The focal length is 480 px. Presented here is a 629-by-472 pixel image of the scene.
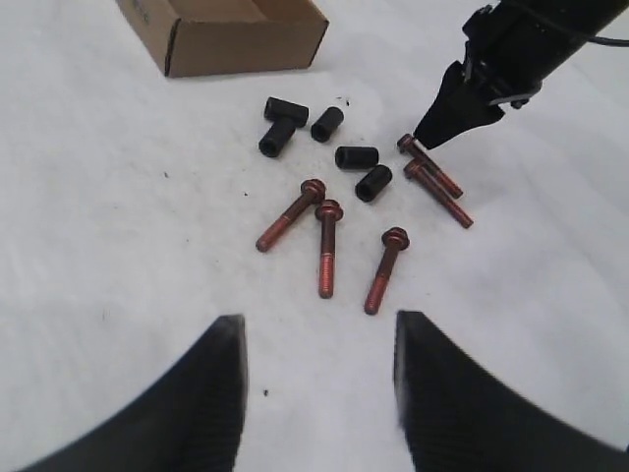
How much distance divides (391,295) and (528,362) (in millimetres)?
107

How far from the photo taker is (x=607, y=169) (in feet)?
1.828

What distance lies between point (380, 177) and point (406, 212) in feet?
0.120

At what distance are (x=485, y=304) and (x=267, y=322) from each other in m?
0.170

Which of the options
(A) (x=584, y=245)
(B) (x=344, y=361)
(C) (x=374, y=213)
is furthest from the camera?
(A) (x=584, y=245)

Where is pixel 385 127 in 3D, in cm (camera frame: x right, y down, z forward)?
(6.5, -8.1, 44.6)

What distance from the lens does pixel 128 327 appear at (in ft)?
0.817

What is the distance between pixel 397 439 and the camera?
268 mm

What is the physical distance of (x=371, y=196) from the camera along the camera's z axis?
372 millimetres

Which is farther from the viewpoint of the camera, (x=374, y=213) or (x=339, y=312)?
(x=374, y=213)

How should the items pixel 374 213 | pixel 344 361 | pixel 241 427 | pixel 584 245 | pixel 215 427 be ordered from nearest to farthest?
pixel 215 427 → pixel 241 427 → pixel 344 361 → pixel 374 213 → pixel 584 245

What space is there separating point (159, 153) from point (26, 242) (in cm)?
10.0

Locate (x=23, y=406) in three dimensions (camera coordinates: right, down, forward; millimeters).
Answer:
(-127, 83, 213)

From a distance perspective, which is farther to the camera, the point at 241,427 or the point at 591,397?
the point at 591,397

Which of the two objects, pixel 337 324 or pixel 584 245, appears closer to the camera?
pixel 337 324

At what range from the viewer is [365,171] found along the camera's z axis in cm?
39.7

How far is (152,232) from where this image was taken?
11.30 inches

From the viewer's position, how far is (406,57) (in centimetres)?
54.3

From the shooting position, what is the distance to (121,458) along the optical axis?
6.4 cm

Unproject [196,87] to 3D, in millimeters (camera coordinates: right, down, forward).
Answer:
(-93, -100, 380)

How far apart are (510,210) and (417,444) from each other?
0.375m

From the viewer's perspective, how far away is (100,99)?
33.3 cm

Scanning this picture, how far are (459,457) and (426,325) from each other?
34mm
